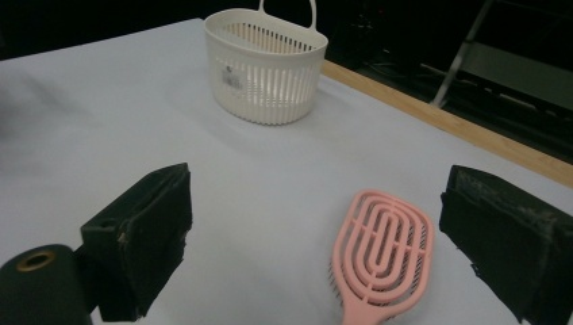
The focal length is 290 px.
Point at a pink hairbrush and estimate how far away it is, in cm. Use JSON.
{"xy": [384, 240], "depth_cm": 24.4}
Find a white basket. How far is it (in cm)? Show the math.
Location: (270, 90)
Opposite edges: (210, 68), (323, 57)
Size in the image = √((323 − 210)² + (68 − 57)²) = 114 px
Physical size ≈ 14.1 cm
Depth = focal length × physical size ÷ size in the image = 290 × 14.1 ÷ 114 = 35.9 cm
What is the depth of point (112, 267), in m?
0.06
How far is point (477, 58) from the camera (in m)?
1.51
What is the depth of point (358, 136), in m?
0.39
